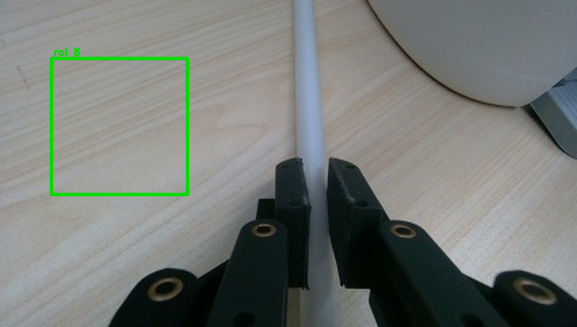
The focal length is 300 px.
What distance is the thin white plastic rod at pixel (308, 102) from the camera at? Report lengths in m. The distance between the camera and the thin white plastic rod at pixel (308, 102) comes out to 0.137 metres.
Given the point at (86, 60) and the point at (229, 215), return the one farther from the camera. Between the point at (86, 60) and the point at (229, 215), the one lying at greater depth is the point at (86, 60).
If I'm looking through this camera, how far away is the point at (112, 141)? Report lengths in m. In this image, the depth of the point at (112, 141) is roughly 0.128 metres.
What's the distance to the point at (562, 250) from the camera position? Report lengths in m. The range from the camera to the point at (562, 250) is 0.116 metres.
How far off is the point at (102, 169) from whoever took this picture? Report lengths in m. The distance from the camera to the point at (102, 169) is 0.120 metres.
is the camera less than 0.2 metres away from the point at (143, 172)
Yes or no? yes
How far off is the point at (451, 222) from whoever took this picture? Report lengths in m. From where the picture was taken, the point at (451, 222) is about 0.118 metres away.
